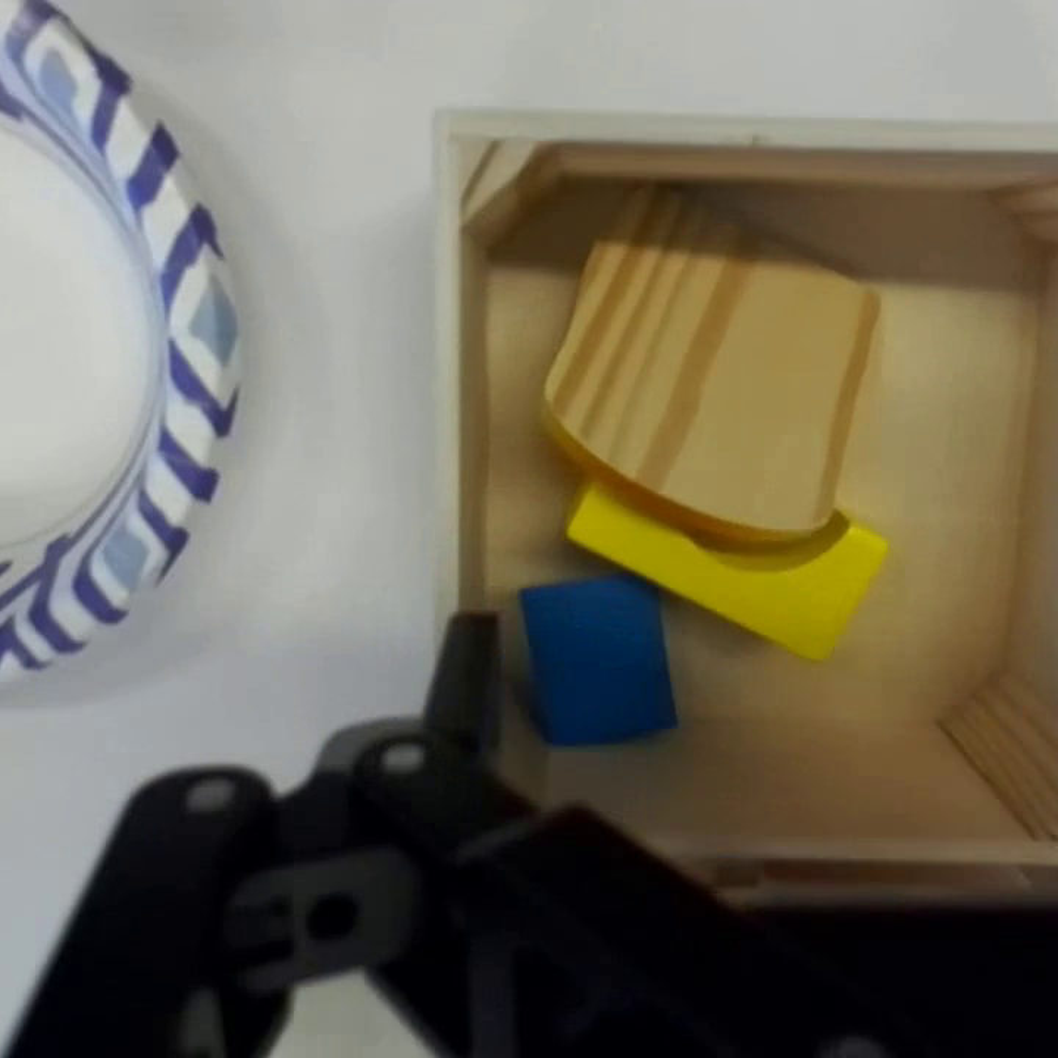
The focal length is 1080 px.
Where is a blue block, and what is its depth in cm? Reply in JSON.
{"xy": [595, 663], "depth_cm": 23.3}
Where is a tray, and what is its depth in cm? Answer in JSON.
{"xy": [811, 134], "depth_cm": 17.4}
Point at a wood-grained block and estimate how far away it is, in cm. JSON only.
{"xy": [723, 366], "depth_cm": 21.2}
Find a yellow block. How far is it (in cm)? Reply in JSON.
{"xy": [738, 567], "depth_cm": 21.7}
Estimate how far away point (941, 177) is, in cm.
20.6
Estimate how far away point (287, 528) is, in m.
0.25
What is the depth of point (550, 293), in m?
0.23
